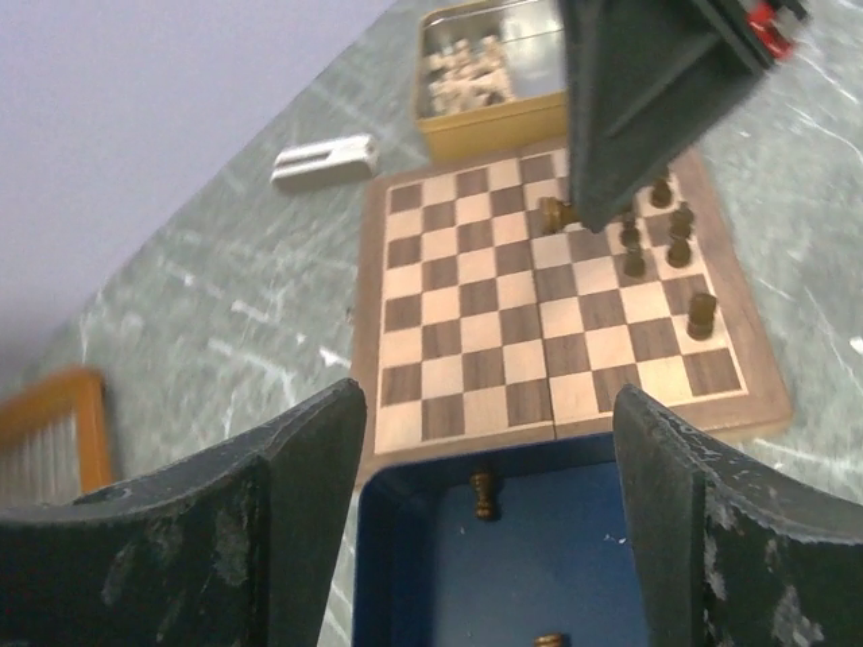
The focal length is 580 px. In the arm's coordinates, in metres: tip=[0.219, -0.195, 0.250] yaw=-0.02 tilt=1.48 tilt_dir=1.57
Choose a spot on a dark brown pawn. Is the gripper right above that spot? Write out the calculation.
Dark brown pawn: at (700, 310)
Where the gripper would land: (580, 577)
Gap right in the picture: about 0.088 m
Gap up in the picture: about 0.143 m
Picture right, in the arm's axes = (cos(yaw), sin(yaw)) = (cos(-0.02), sin(-0.02)) = (1.000, -0.020)
Picture up, in the arm's axes = (-sin(yaw), cos(yaw)) = (0.020, 1.000)
Move = gap right * picture right + gap up * picture up = 0.088 * (1.000, -0.020) + 0.143 * (0.020, 1.000) = (0.091, 0.141) m
Goal = tip + move = (0.219, -0.195) + (0.091, 0.141) = (0.310, -0.054) m
Distance to move = sqrt(0.091^2 + 0.141^2) = 0.168 m
Lined up (within 0.02 m)? 0.168 >= 0.02, so no
